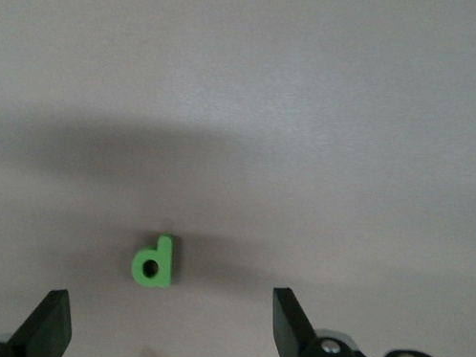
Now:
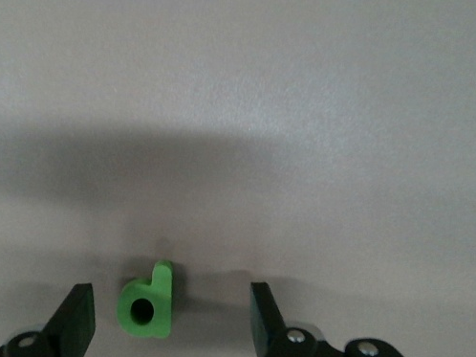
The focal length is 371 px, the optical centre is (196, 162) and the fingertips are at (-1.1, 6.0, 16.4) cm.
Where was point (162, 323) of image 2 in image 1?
[164, 277]
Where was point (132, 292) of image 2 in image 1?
[143, 254]
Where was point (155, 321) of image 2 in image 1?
[159, 275]
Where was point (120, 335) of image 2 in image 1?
[133, 284]
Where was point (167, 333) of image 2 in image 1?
[168, 285]
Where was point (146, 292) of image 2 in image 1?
[153, 255]
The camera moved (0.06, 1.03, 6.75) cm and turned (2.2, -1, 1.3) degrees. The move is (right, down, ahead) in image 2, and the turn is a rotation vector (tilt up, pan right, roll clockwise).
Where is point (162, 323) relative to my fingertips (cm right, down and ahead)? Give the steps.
In image 1: (164, 277)
Lens distortion: small
With the camera's turn undone = (164, 277) rotated by (-2.2, 1, -1.3) degrees = (173, 293)
Shift in y = 293 − 323 = -30 px
Pixels from centre = 293 − 162 = 131 px
Depth = (focal length × move down − pixels from centre × move ahead) / shift = (371 × 1.03 − 131 × 6.75) / (-30) = (382.13 − 884.25) / (-30) = -502.12 / (-30) = 16.7 cm
Right of the camera = (x − centre x) × depth / focal length = (162 − 196) × 16.7 / 371 = -1.5 cm
Down from the camera = (y − centre y) × depth / focal length = (323 − 162) × 16.7 / 371 = 7.2 cm
From the fingertips = (right, down, depth) − fingertips = (-1.5, 7.2, 16.7) − (-1.1, 6.0, 16.4) = (-0.4, 1.2, 0.3) cm
If I closed now, would that point be between the fingertips? maybe
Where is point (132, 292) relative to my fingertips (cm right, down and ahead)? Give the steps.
In image 1: (143, 254)
Lens distortion: small
With the camera's turn undone = (143, 254) rotated by (-2.2, 1, -1.3) degrees = (151, 270)
Shift in y = 270 − 292 = -22 px
Pixels from centre = 270 − 162 = 108 px
Depth = (focal length × move down − pixels from centre × move ahead) / shift = (371 × 1.03 − 108 × 6.75) / (-22) = (382.13 − 729) / (-22) = -346.87 / (-22) = 15.8 cm
Right of the camera = (x − centre x) × depth / focal length = (132 − 196) × 15.8 / 371 = -2.7 cm
Down from the camera = (y − centre y) × depth / focal length = (292 − 162) × 15.8 / 371 = 5.5 cm
From the fingertips = (right, down, depth) − fingertips = (-2.7, 5.5, 15.8) − (-1.1, 6.0, 16.4) = (-1.6, -0.5, -0.6) cm
If I closed now, would that point be between the fingertips? yes
